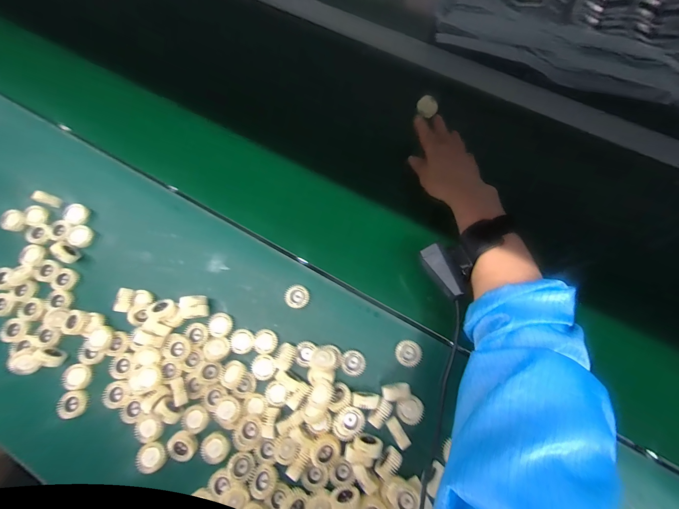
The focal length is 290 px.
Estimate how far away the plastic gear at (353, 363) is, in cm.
37.1
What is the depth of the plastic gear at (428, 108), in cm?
46.2
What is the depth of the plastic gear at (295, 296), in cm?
39.1
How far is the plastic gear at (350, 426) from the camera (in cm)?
34.4
